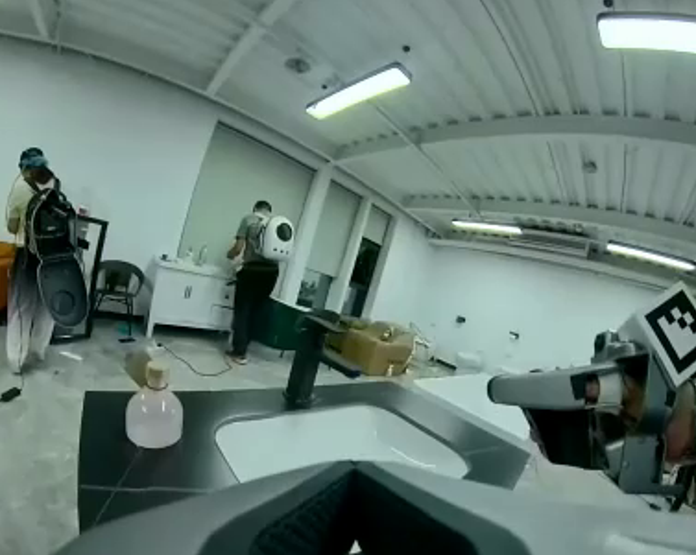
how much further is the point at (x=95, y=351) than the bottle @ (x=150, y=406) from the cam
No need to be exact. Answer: About 1.4 m
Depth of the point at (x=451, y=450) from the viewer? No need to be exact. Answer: About 0.5 m
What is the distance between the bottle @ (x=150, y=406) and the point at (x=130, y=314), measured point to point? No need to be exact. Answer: About 2.8 m
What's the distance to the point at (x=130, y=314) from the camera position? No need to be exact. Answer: About 2.3 m
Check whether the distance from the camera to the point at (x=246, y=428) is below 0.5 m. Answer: Yes
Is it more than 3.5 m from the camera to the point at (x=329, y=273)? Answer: Yes
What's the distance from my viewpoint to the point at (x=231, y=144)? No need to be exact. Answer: About 3.2 m
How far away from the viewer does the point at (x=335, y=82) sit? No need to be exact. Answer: About 2.5 m
